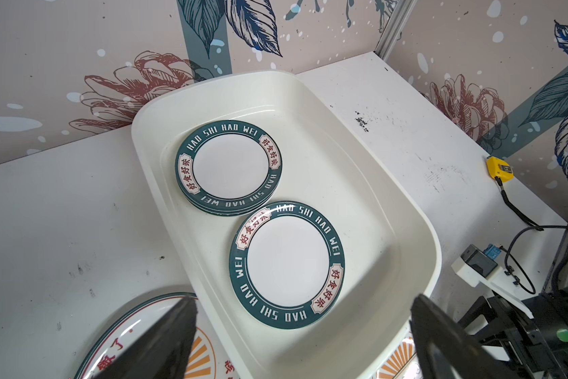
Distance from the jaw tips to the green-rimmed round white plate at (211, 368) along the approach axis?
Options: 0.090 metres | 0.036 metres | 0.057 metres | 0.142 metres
0.090 metres

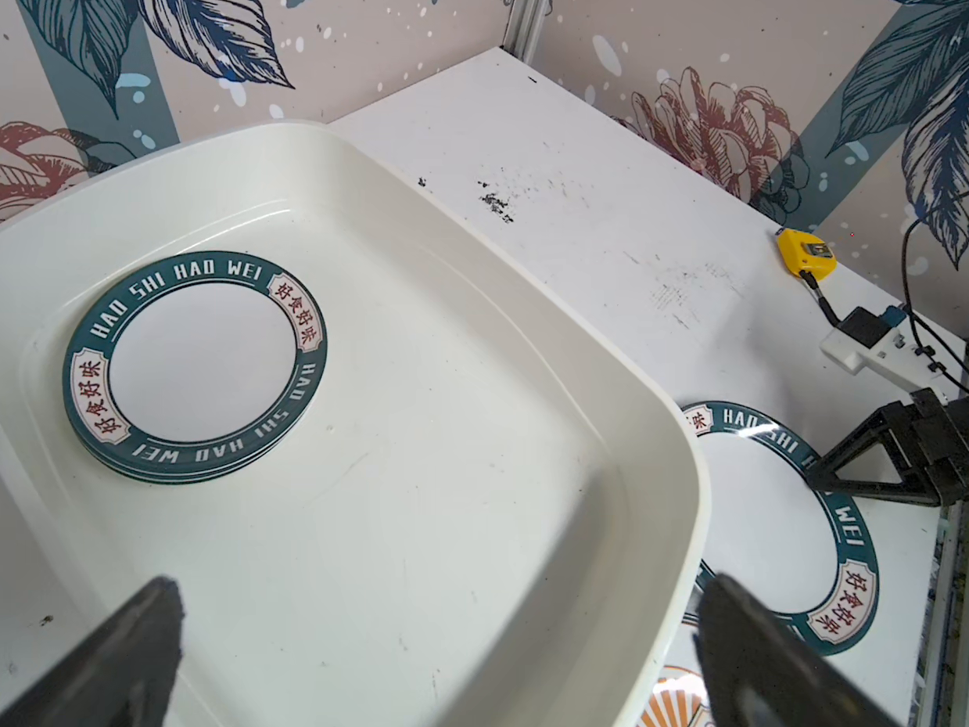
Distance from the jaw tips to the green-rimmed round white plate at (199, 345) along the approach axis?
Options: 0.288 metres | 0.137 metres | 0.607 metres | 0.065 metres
0.288 metres

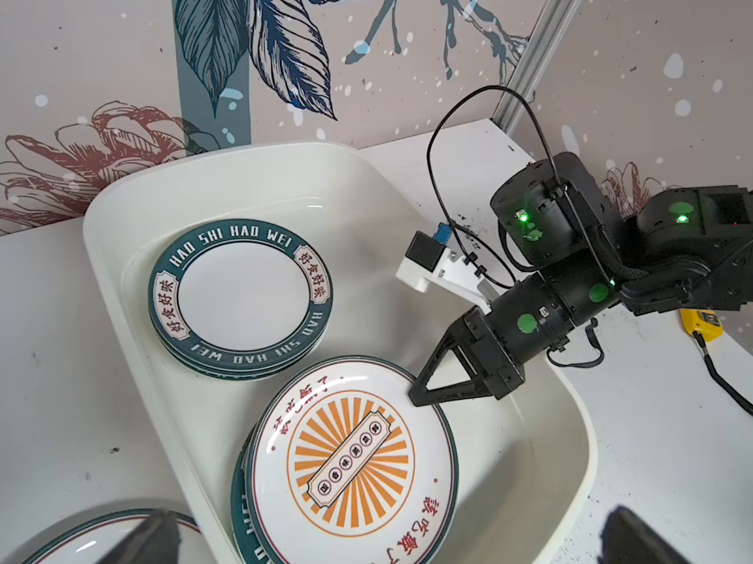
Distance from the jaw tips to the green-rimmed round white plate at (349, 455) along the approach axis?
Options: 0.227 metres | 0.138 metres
0.227 metres

